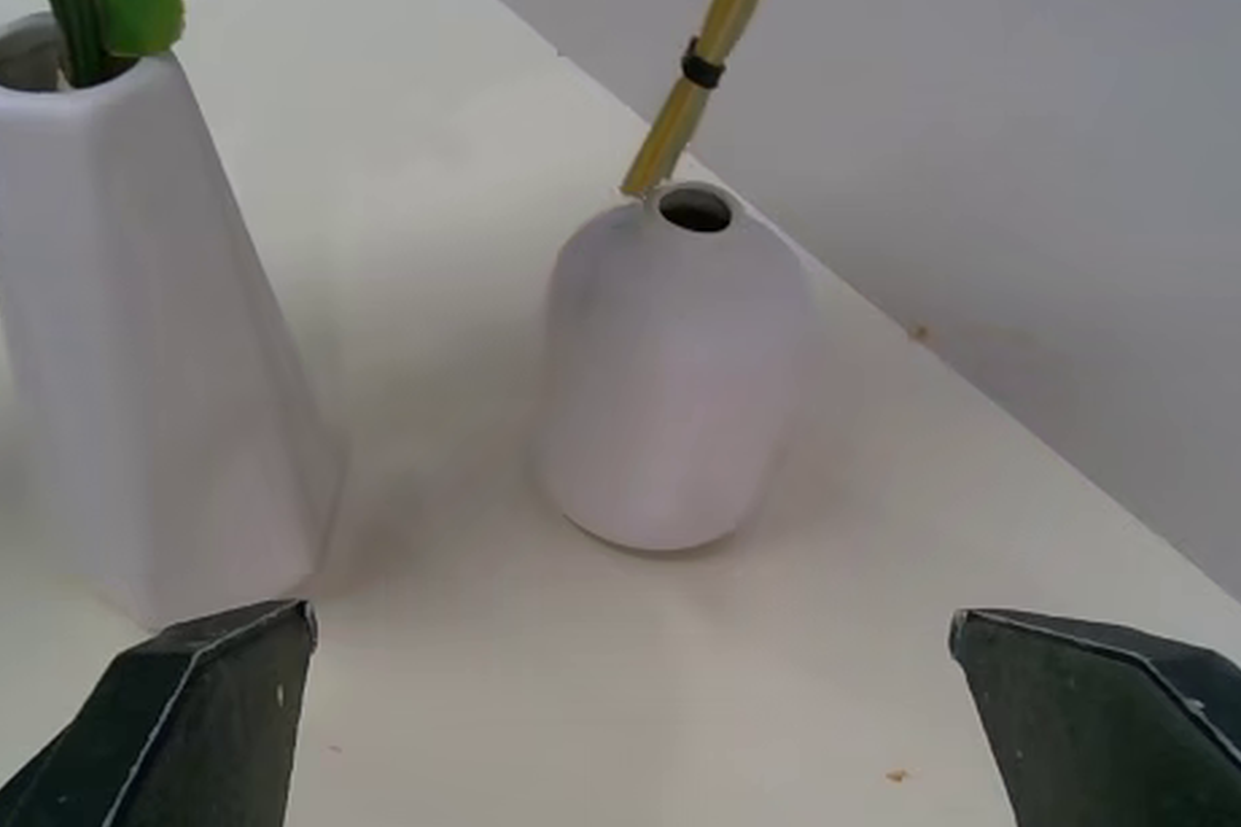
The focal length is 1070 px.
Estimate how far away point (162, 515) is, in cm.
25.5
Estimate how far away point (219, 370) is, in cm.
24.0
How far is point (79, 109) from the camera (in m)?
0.20
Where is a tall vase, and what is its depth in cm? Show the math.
Pixel: (184, 448)
Edge pixels: (10, 367), (259, 263)
Size in the image = √((259 - 10)² + (367 - 263)²) = 270 px
True size ≈ 5.9 cm
Distance = focal length × true size / size in the image = 1070 × 5.9 / 270 = 23.4 cm
